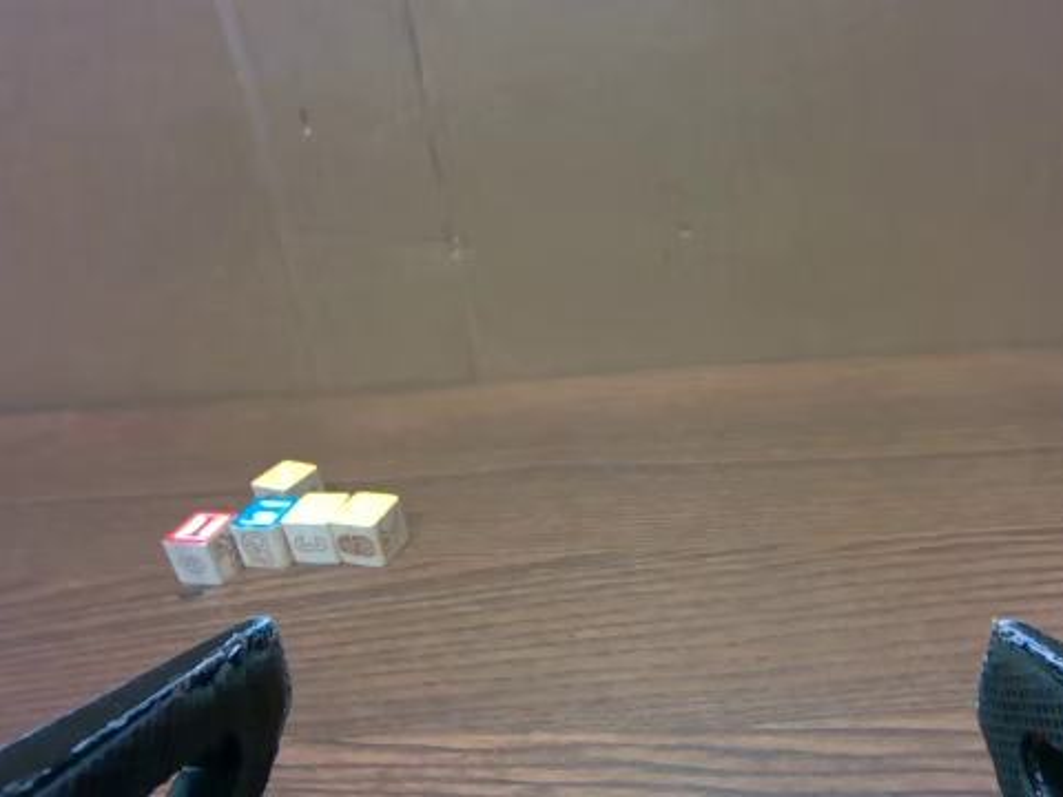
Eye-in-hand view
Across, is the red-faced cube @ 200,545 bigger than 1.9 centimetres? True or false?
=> true
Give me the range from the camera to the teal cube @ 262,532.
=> 41.3 centimetres
